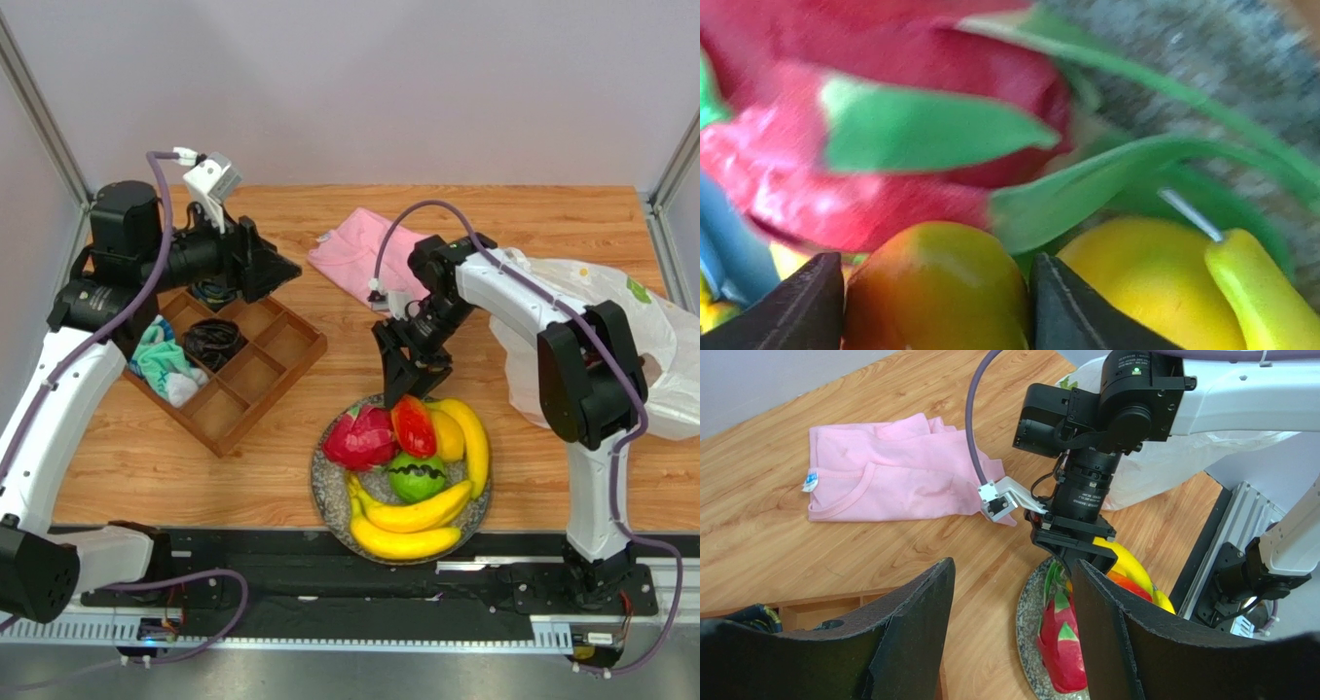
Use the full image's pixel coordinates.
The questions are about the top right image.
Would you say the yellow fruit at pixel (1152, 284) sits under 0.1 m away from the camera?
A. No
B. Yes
A
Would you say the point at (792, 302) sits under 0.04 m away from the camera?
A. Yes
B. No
B
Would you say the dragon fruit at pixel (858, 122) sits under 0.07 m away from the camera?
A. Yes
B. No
B
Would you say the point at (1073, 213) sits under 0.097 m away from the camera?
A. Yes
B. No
B
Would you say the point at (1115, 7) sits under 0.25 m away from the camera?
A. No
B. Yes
B
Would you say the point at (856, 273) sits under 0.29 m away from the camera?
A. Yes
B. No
A
